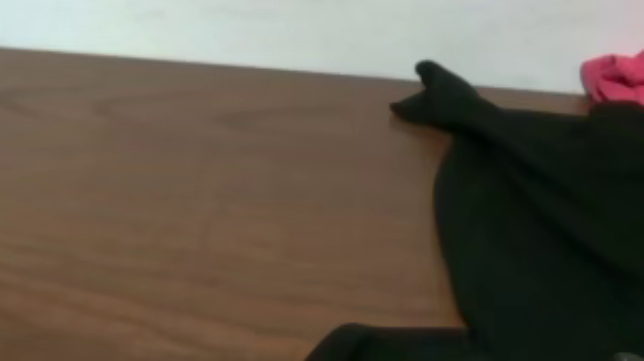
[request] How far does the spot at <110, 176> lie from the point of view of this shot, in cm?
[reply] Measured from the camera, the spot at <110, 176> is 45.5 cm away.
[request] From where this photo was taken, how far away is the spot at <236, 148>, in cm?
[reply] The distance from the camera to the spot at <236, 148> is 50.0 cm.
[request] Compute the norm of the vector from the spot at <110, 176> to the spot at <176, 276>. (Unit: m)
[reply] From the spot at <110, 176> to the spot at <176, 276> it is 0.116 m.
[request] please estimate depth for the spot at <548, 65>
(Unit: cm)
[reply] From the viewpoint of this photo, the spot at <548, 65> is 59.8 cm away.
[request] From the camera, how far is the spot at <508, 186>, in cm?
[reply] Seen from the camera, the spot at <508, 186> lies at a depth of 45.5 cm.
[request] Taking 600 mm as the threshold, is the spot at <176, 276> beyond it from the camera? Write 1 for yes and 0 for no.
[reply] 0
